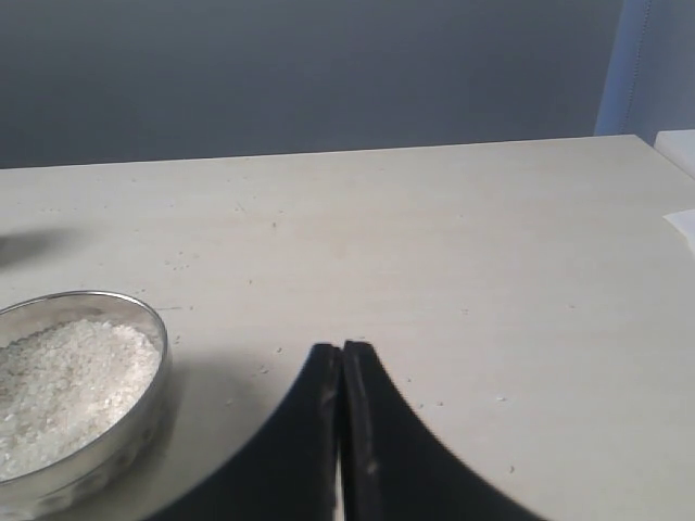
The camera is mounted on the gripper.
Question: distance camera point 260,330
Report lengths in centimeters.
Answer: Estimated at 40.2 centimeters.

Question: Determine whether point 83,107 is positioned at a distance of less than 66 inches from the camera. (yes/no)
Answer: Yes

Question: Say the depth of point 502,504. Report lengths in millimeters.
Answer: The depth is 63 millimeters.

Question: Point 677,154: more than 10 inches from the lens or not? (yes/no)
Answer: Yes

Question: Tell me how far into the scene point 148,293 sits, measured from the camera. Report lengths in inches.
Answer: Around 17.6 inches.

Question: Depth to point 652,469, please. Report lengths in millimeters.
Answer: 291 millimeters, roughly.

